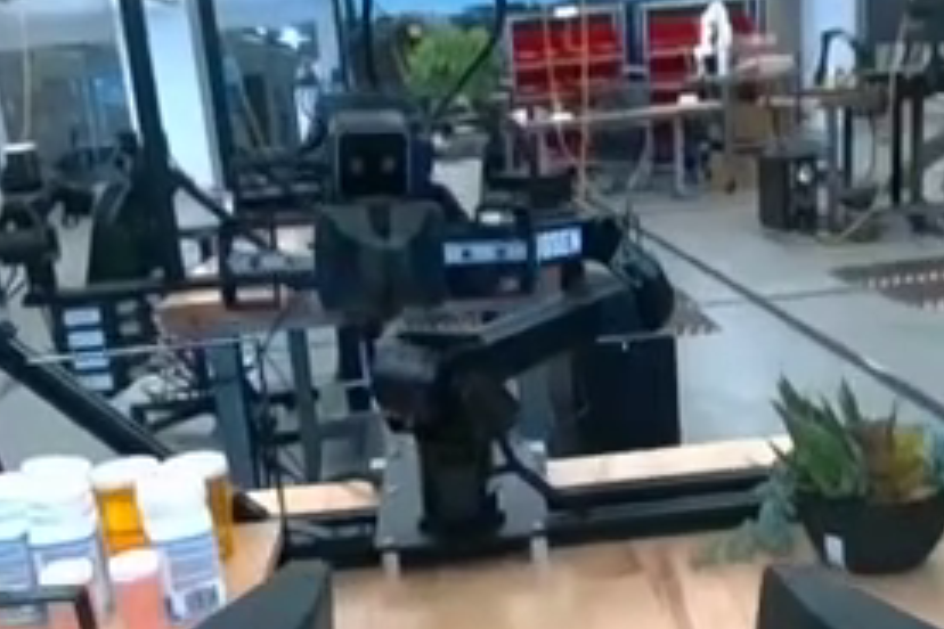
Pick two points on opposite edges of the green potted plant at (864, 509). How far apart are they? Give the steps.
Actual size ~ 11.2 cm
Endpoints: (771, 468), (937, 542)
Size in the image = sqrt((937 - 771)**2 + (542 - 468)**2) = 182 px
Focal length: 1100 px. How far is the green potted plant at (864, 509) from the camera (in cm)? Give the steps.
Distance from the camera = focal length * actual size / size in the image = 1100 * 11.2 / 182 = 67.7 cm
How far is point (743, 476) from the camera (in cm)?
82.7
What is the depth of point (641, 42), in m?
4.521
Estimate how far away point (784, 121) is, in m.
4.659
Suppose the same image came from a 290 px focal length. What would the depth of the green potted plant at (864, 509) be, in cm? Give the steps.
Distance from the camera = focal length * actual size / size in the image = 290 * 11.2 / 182 = 17.8 cm
